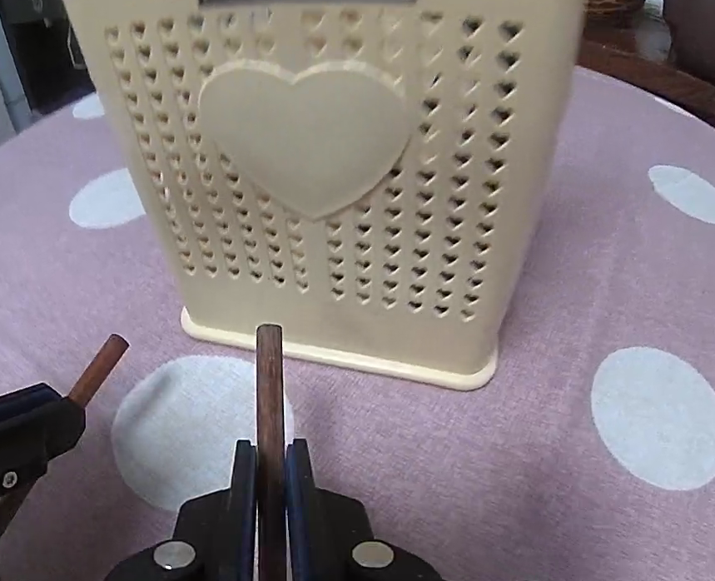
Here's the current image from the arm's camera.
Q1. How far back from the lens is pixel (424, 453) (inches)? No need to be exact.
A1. 7 inches

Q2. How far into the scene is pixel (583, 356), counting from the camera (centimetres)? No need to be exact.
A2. 20 centimetres

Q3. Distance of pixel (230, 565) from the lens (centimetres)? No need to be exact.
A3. 7 centimetres

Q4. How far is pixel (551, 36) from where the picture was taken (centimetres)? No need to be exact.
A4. 10 centimetres

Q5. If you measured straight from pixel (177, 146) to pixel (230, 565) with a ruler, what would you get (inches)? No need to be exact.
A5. 5 inches

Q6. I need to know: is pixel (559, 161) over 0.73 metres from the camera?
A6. no

